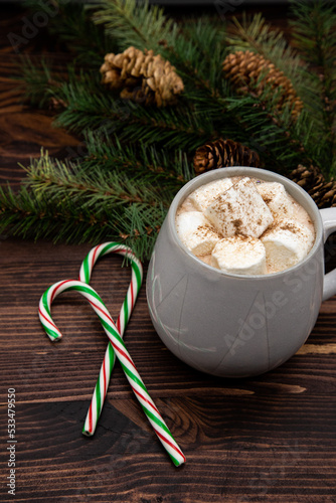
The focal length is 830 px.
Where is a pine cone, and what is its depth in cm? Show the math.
Location: (142, 76)
Edges: (104, 63), (182, 91)
Size in pixels = sqrt((182 - 104)**2 + (91 - 63)**2) = 83 px
Physical size ~ 5.9 cm
Depth = focal length * physical size / size in pixels = 830 * 5.9 / 83 = 59.0 cm
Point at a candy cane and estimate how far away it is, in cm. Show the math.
Location: (120, 323)
Edges: (90, 436), (120, 244)
Size in pixels = sqrt((120 - 90)**2 + (436 - 244)**2) = 194 px
Physical size ~ 12.4 cm
Depth = focal length * physical size / size in pixels = 830 * 12.4 / 194 = 53.1 cm
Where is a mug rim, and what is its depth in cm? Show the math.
Location: (256, 174)
Edges: (171, 204), (320, 222)
Size in pixels = sqrt((320 - 171)**2 + (222 - 204)**2) = 150 px
Physical size ~ 8.8 cm
Depth = focal length * physical size / size in pixels = 830 * 8.8 / 150 = 48.7 cm
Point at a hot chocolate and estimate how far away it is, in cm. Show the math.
Location: (244, 226)
Edges: (176, 215), (314, 237)
Size in pixels = sqrt((314 - 176)**2 + (237 - 215)**2) = 140 px
Physical size ~ 7.8 cm
Depth = focal length * physical size / size in pixels = 830 * 7.8 / 140 = 46.2 cm
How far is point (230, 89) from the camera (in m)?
0.598
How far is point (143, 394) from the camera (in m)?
0.493
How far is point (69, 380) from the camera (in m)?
0.508
